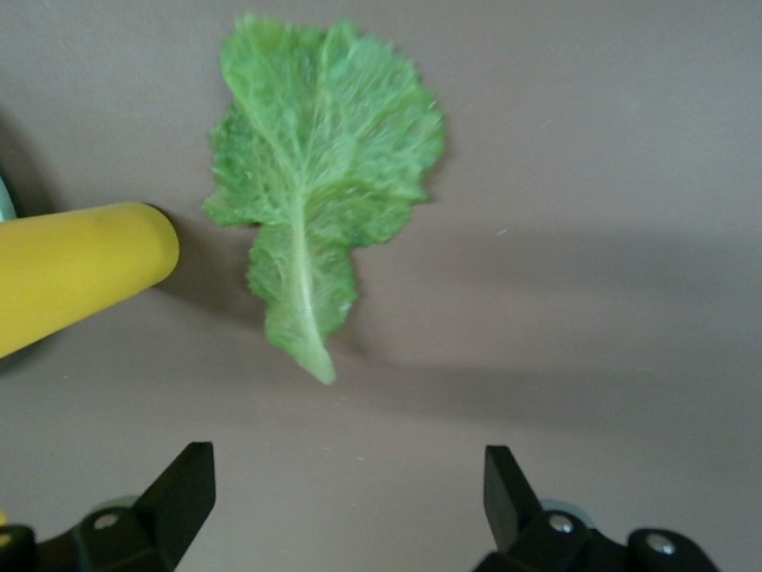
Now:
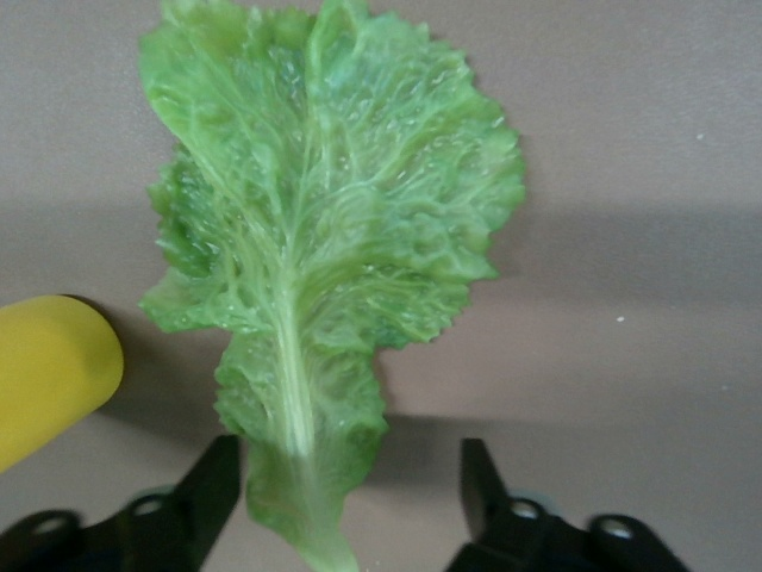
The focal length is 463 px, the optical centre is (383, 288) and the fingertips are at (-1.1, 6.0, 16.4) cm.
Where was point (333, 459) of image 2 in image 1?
[322, 307]
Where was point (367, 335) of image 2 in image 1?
[346, 235]
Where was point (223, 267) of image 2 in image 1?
[255, 186]
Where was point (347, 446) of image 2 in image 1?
[331, 301]
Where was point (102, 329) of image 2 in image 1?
[168, 227]
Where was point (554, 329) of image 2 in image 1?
[461, 236]
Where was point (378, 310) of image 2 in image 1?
[353, 220]
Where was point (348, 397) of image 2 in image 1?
[332, 272]
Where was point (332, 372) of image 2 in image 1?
[323, 256]
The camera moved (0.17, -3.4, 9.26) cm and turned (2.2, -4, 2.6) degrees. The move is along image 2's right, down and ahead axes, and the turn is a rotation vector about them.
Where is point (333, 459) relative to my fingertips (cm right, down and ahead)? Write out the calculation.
In image 1: (322, 307)
Lens distortion: small
With the camera's turn undone = (322, 307) rotated by (-2.2, 4, -2.6) degrees = (356, 327)
Shift in y = 327 − 459 = -132 px
Pixels from centre = 327 − 288 = 39 px
Depth = (focal length × move down − pixels from centre × move ahead) ÷ shift = (463 × (-3.4) − 39 × 9.26) ÷ (-132) = (-1574.2 − 361.14) ÷ (-132) = -1935.34 ÷ (-132) = 14.7 cm
Right of the camera = (x − centre x) × depth ÷ focal length = (333 − 383) × 14.7 ÷ 463 = -1.6 cm
Down from the camera = (y − centre y) × depth ÷ focal length = (459 − 288) × 14.7 ÷ 463 = 5.4 cm
Offset = (right, down, depth) − fingertips = (-1.6, 5.4, 14.7) − (-1.1, 6.0, 16.4) = (-0.5, -0.6, -1.7) cm
Would closing now pinch that exact spot? yes
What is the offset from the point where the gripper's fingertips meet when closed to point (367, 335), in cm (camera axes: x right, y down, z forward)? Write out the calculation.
In image 1: (346, 235)
Lens distortion: small
With the camera's turn undone = (346, 235) rotated by (-2.2, 4, -2.6) degrees = (377, 254)
Shift in y = 254 − 335 = -81 px
Pixels from centre = 254 − 288 = -34 px
Depth = (focal length × move down − pixels from centre × move ahead) ÷ shift = (463 × (-3.4) − (-34) × 9.26) ÷ (-81) = (-1574.2 − (-314.84)) ÷ (-81) = -1259.36 ÷ (-81) = 15.5 cm
Right of the camera = (x − centre x) × depth ÷ focal length = (367 − 383) × 15.5 ÷ 463 = -0.5 cm
Down from the camera = (y − centre y) × depth ÷ focal length = (335 − 288) × 15.5 ÷ 463 = 1.6 cm
Offset = (right, down, depth) − fingertips = (-0.5, 1.6, 15.5) − (-1.1, 6.0, 16.4) = (0.6, -4.4, -0.9) cm
Would closing now pinch that exact spot? no
